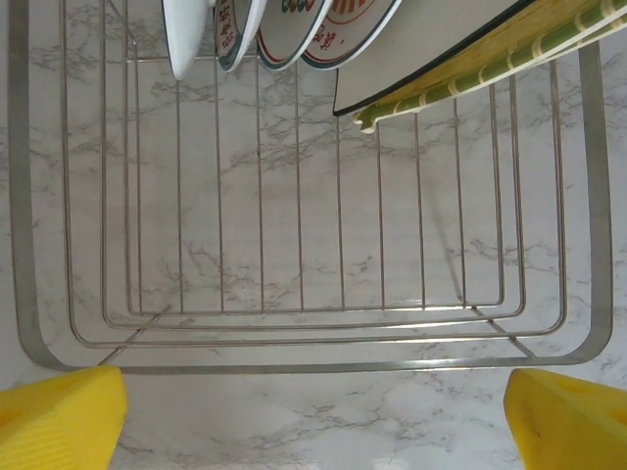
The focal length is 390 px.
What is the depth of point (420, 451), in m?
0.306
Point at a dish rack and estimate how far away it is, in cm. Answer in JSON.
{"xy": [217, 283], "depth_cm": 31.1}
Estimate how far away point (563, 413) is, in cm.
7.3
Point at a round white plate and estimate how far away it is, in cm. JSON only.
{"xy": [290, 23], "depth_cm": 25.4}
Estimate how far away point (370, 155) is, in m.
0.314
